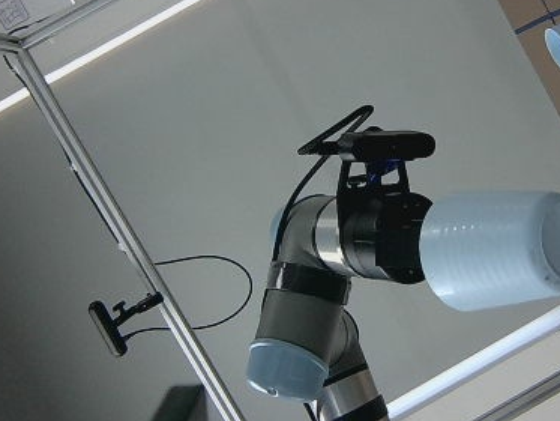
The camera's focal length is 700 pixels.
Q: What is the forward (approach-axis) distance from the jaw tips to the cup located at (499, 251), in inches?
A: 12.7 in along the approach axis.
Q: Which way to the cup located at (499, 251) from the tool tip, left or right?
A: Right, judging by the image.
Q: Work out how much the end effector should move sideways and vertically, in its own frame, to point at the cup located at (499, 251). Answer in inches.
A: Go 3.1 in right and 2.0 in down.
